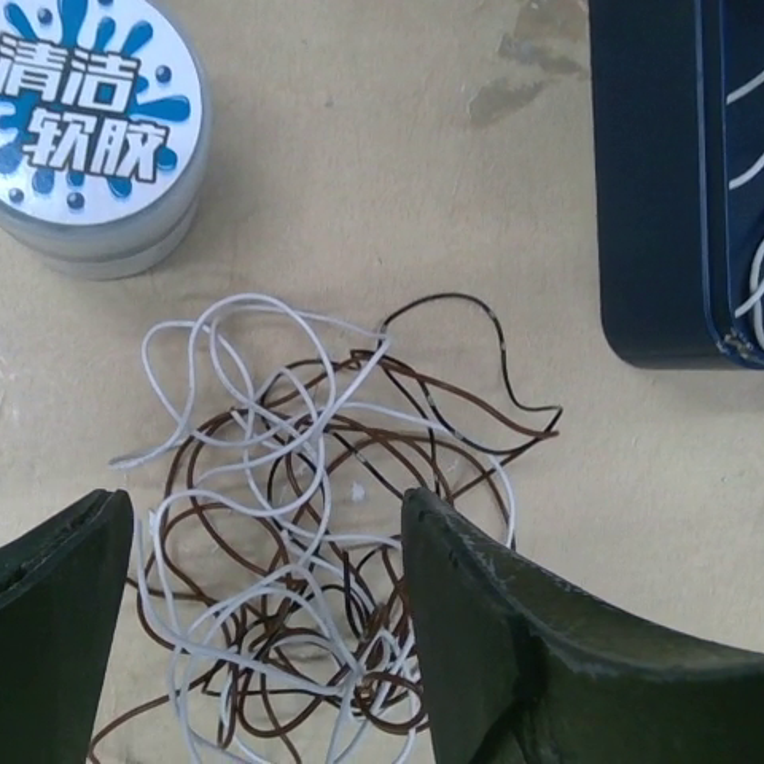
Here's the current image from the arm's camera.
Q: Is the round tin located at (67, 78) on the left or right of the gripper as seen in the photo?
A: left
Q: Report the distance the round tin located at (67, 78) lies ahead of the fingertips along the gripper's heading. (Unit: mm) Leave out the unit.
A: 77
